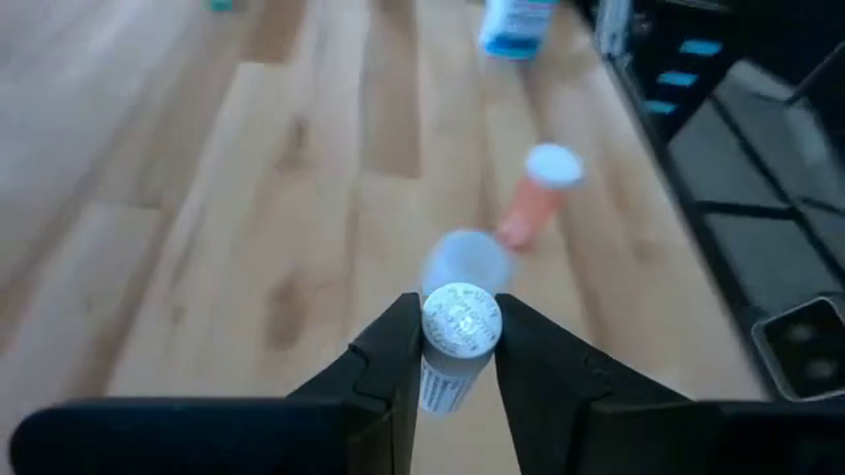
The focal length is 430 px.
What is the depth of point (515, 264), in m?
0.246
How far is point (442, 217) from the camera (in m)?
0.257
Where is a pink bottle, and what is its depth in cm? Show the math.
Location: (552, 164)
Endpoints: (519, 183), (554, 211)
Apparent span = sqrt((554 - 519)**2 + (211 - 183)**2) = 45 px
Real span ~ 2.3 cm
Depth = focal length * real span / apparent span = 430 * 2.3 / 45 = 22.0 cm
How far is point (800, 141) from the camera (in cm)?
207.4
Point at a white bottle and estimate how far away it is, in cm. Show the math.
Location: (511, 40)
Endpoints: (481, 29), (547, 29)
Apparent span = 547 - 481 = 66 px
Real span ~ 5.6 cm
Depth = focal length * real span / apparent span = 430 * 5.6 / 66 = 36.5 cm
